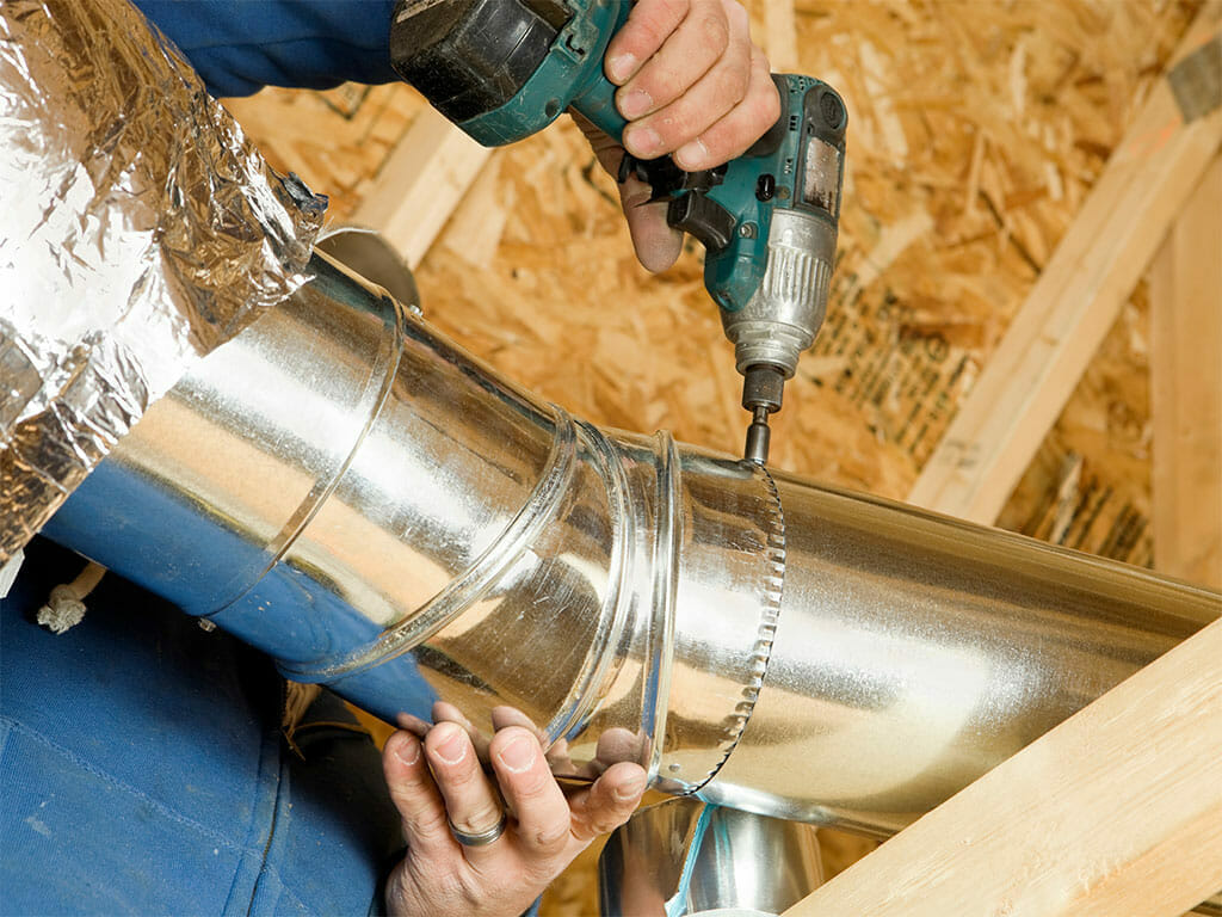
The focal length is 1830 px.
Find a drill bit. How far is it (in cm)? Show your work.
Location: (760, 407)
Edge pixels: (755, 462), (765, 363)
Apparent span = sqrt((765 - 755)^2 + (462 - 363)^2) = 100 px
Physical span: about 5.0 cm
Depth = focal length * physical span / apparent span = 1830 * 5.0 / 100 = 91.5 cm
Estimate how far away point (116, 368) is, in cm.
70.5
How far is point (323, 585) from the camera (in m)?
0.775
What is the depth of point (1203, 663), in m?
0.735
